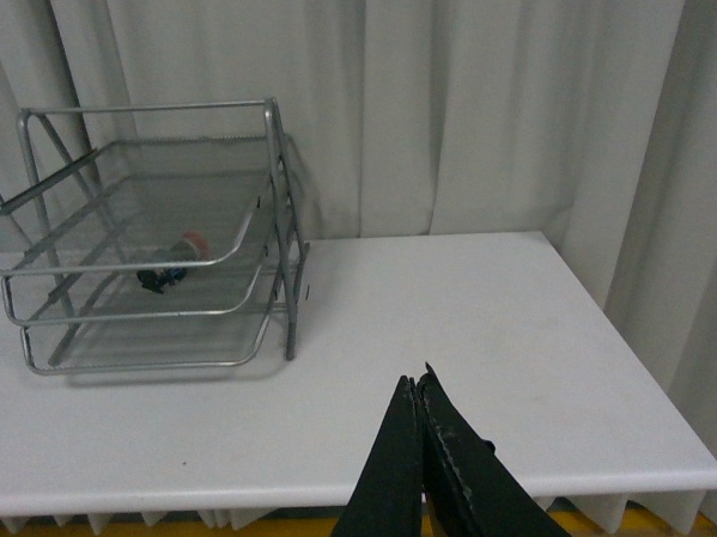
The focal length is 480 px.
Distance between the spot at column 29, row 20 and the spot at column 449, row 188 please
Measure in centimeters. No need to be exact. 56 cm.
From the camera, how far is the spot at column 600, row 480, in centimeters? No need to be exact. 39 cm.
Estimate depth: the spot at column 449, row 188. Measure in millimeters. 687 mm.
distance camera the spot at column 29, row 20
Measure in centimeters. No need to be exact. 56 cm.
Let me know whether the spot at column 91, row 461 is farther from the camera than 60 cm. No.
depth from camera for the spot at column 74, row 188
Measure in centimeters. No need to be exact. 57 cm.
